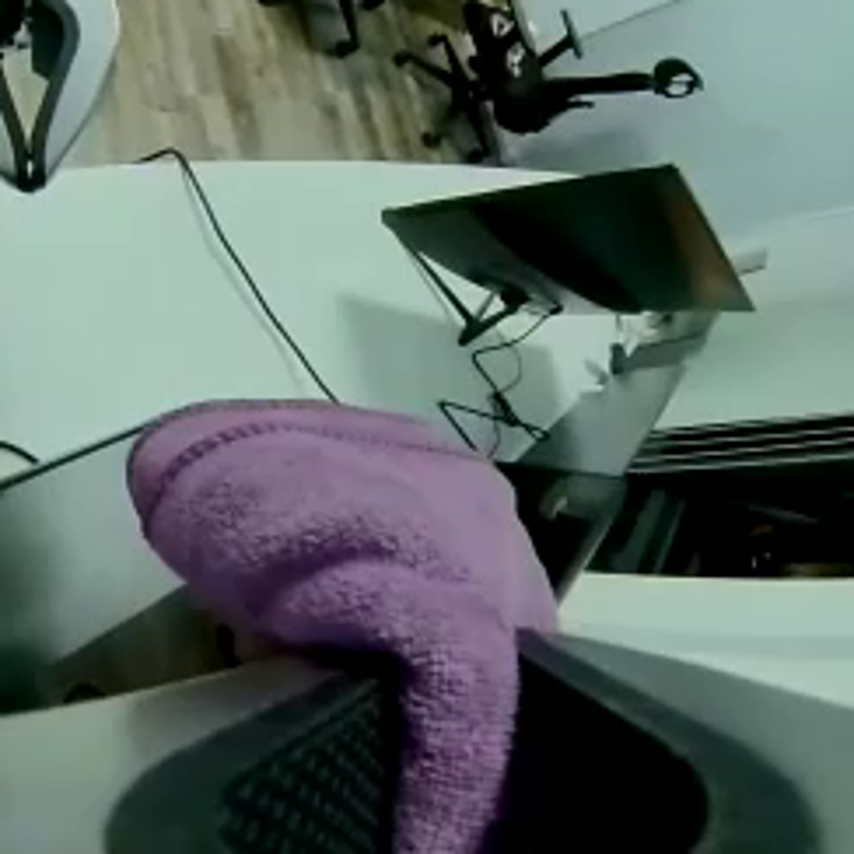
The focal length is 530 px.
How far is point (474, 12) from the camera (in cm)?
199.5
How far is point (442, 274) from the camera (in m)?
0.936
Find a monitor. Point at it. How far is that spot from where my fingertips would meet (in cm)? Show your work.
Where the fingertips would meet: at (435, 621), depth ≈ 10.7 cm
Monitor: at (614, 243), depth ≈ 63.9 cm
Ahead = object depth − fingertip depth = 63.9 − 10.7 = 53.2 cm
Right of the fingertips ≈ 18.9 cm
Down from the fingertips ≈ -21.4 cm
Total distance = √(ahead² + right² + down²) = √(53.2² + 18.9² + (-21.4)²) = 60.4 cm
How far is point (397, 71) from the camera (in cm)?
218.3
